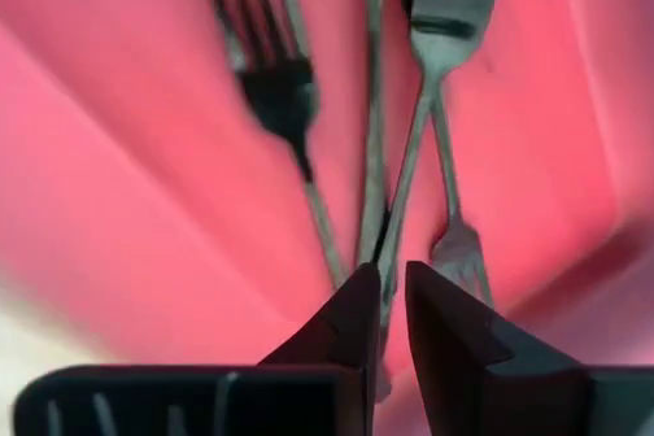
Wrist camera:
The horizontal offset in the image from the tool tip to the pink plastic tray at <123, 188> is 8.9 cm left.
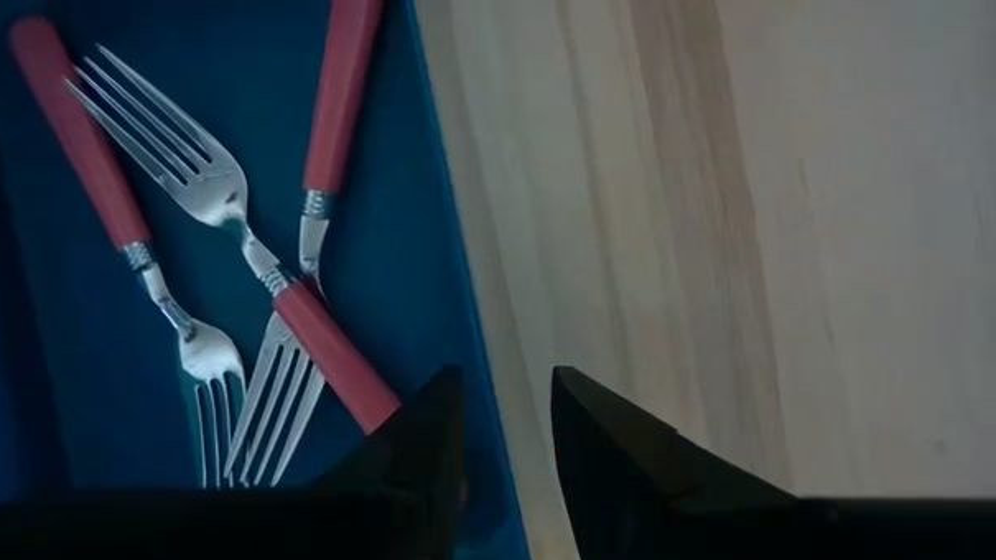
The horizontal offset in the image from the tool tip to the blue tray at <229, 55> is 10.0 cm left.
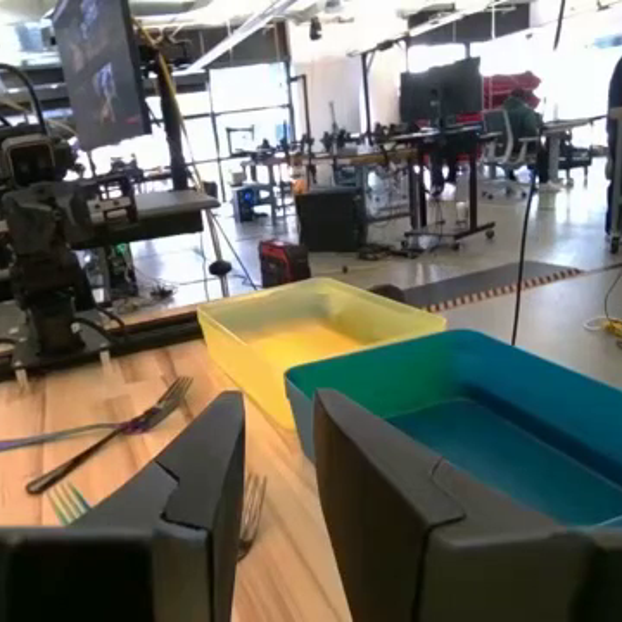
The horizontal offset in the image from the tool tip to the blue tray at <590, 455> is 24.2 cm right.
